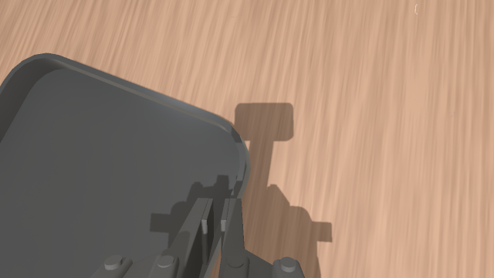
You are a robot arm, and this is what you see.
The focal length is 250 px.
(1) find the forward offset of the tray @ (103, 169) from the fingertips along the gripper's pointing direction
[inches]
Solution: Approx. 3.1 in.
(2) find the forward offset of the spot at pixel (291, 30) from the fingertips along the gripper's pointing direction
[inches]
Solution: Approx. 4.2 in.
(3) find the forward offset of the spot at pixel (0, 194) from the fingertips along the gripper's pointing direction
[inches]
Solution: Approx. 3.3 in.
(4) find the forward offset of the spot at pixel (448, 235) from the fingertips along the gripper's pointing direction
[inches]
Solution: Approx. 1.3 in.
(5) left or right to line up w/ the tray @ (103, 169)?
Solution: Left.
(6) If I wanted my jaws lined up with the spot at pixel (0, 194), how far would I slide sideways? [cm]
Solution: Left by 19.3 cm.
